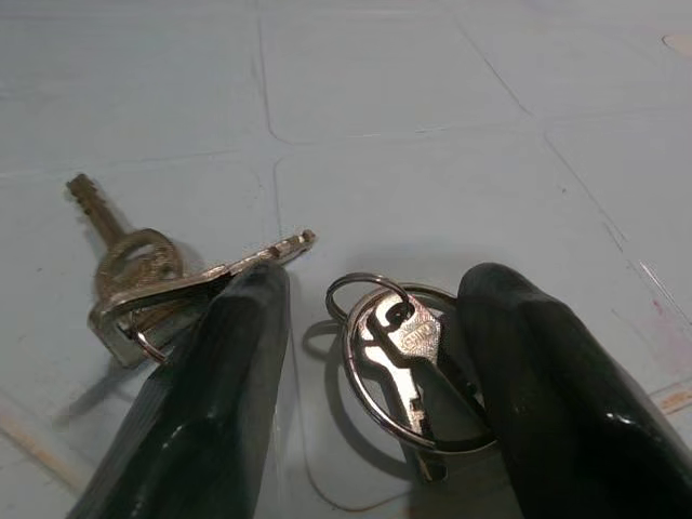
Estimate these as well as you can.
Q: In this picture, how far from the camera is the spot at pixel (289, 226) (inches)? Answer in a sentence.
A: The estimated depth of the spot at pixel (289, 226) from the camera is 4.8 inches.
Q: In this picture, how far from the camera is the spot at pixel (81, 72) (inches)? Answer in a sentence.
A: The estimated depth of the spot at pixel (81, 72) from the camera is 6.4 inches.
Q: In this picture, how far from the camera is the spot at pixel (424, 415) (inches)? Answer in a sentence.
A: The estimated depth of the spot at pixel (424, 415) from the camera is 3.6 inches.
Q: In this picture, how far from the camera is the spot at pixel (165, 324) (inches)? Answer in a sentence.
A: The estimated depth of the spot at pixel (165, 324) from the camera is 3.8 inches.
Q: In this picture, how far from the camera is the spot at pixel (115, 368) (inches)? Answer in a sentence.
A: The estimated depth of the spot at pixel (115, 368) from the camera is 3.5 inches.
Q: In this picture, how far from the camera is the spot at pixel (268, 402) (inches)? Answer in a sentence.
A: The estimated depth of the spot at pixel (268, 402) from the camera is 3.3 inches.
